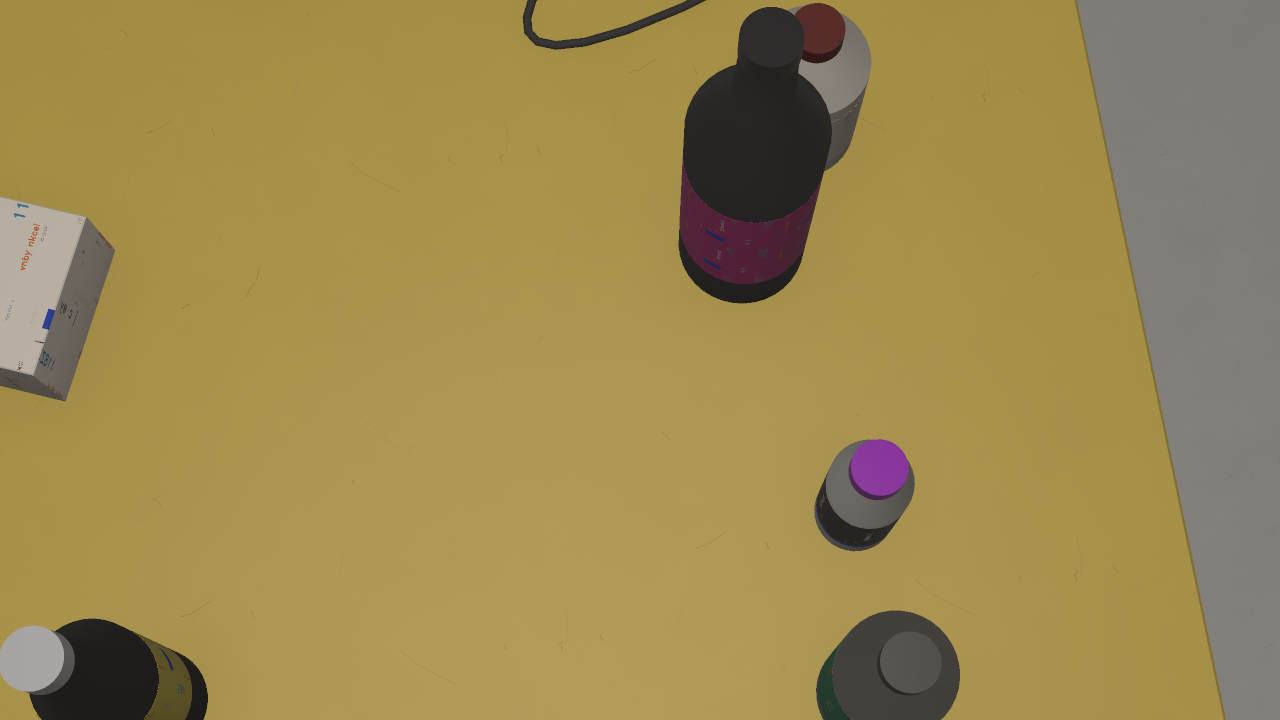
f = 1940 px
camera-to-point at 727,281 distance: 1129 millimeters
the bottle at 864,494 distance to camera: 1015 millimeters
range the bottle at 864,494 to the point at 502,259: 288 millimeters
nearer the camera, the point at 37,655 or the point at 133,106: the point at 37,655
true distance the point at 133,106 to the point at 19,314: 170 millimeters
